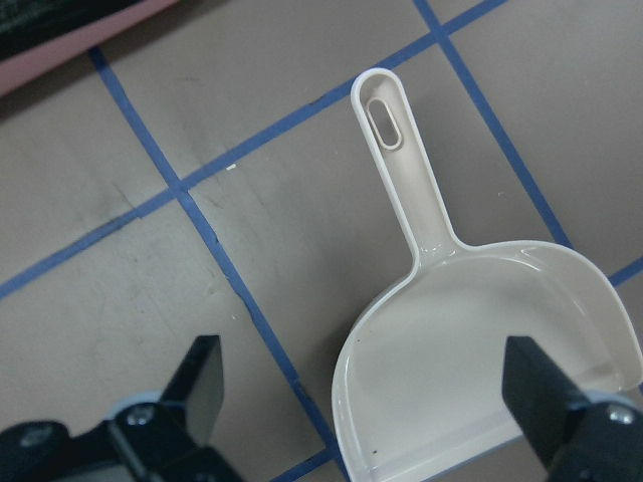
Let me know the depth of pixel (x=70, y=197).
about 40.6 centimetres
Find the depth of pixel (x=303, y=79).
about 39.6 centimetres
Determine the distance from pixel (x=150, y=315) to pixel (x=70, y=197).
about 12.4 centimetres
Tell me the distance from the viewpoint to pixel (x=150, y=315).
about 40.5 centimetres
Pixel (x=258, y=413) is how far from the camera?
about 40.3 centimetres
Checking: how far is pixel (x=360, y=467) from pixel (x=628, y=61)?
about 39.4 centimetres
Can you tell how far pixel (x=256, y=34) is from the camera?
about 39.7 centimetres
